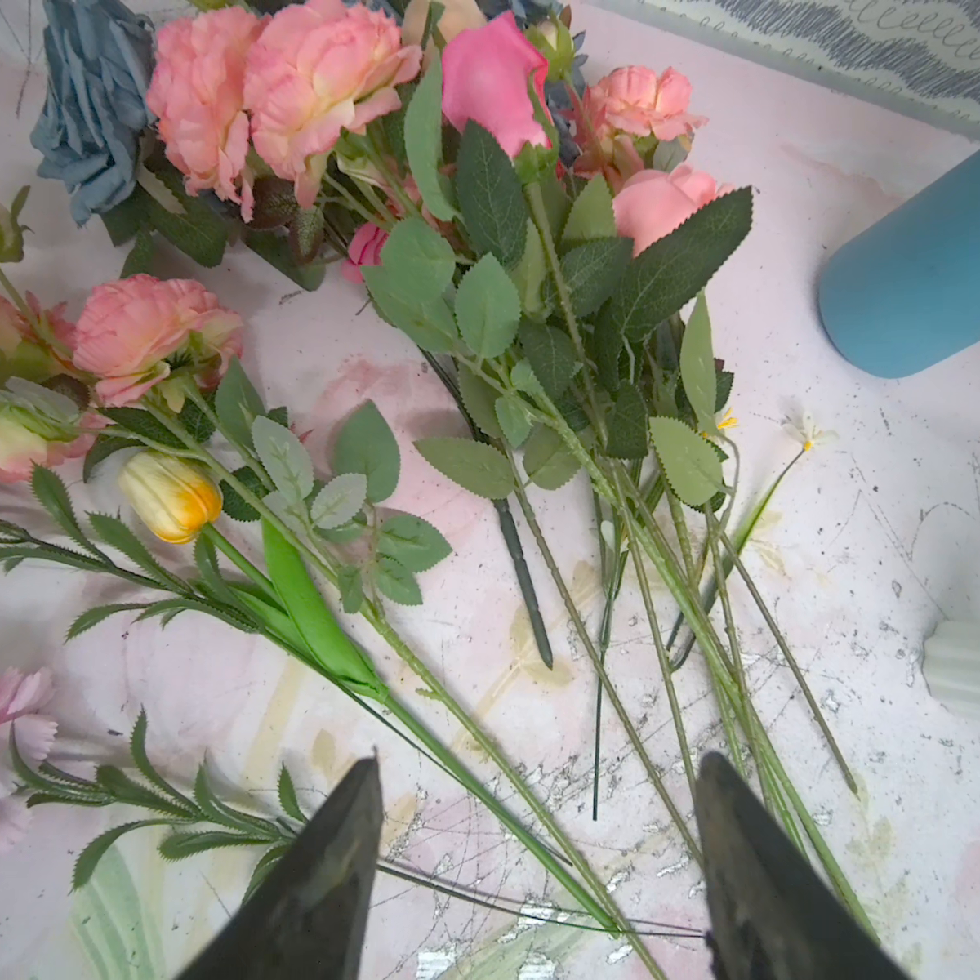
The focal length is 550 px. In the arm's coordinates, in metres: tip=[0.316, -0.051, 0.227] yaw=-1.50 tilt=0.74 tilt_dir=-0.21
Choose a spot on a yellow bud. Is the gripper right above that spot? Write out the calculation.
Yellow bud: at (172, 495)
Going straight down, the gripper lands at: (445, 674)
Offset right in the picture: about -0.128 m
Offset up in the picture: about 0.078 m
Picture right, in the arm's axes = (cos(yaw), sin(yaw)) = (cos(-1.50), sin(-1.50)) = (0.071, -0.997)
Picture up, in the arm's axes = (-sin(yaw), cos(yaw)) = (0.997, 0.071)
Move = offset right * picture right + offset up * picture up = -0.128 * (0.071, -0.997) + 0.078 * (0.997, 0.071) = (0.069, 0.133) m
New position = tip + move = (0.316, -0.051) + (0.069, 0.133) = (0.385, 0.082) m
Length of the move = sqrt(0.069^2 + 0.133^2) = 0.150 m
Lined up (within 0.02 m)? 0.150 >= 0.02, so no
